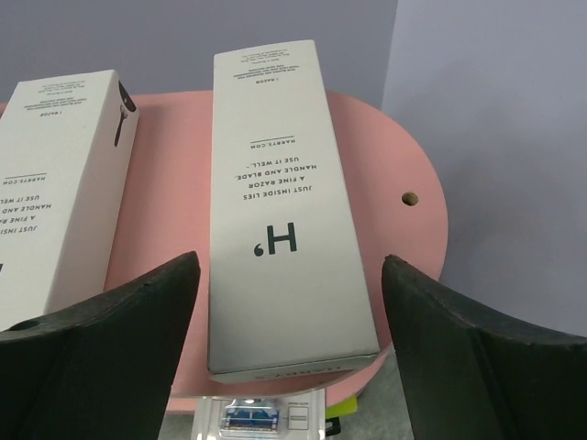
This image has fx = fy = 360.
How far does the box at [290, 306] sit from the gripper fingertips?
About 0.029m
